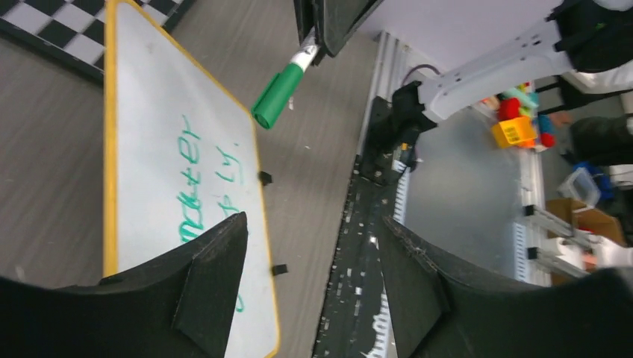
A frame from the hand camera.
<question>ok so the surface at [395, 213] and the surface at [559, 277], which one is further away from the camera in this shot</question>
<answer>the surface at [559, 277]</answer>
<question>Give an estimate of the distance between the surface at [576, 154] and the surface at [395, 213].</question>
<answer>about 3.334 m</answer>
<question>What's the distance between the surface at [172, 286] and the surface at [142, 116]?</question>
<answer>about 0.232 m</answer>
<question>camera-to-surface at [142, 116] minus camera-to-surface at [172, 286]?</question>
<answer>about 0.190 m</answer>
